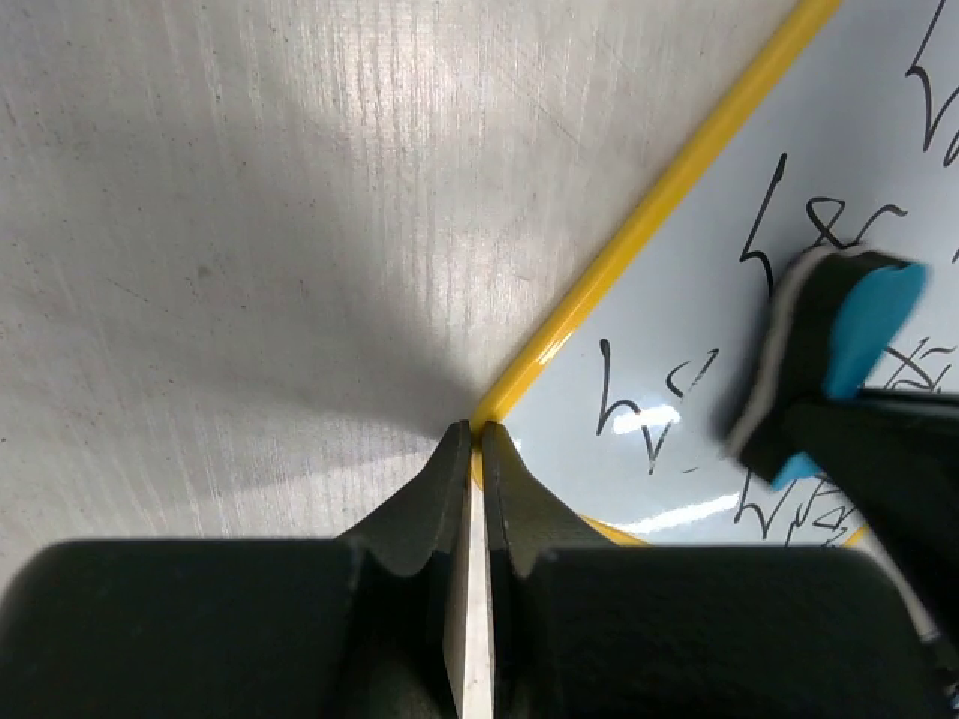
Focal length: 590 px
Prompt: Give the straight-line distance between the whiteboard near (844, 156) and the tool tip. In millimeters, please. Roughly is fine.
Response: 117 mm

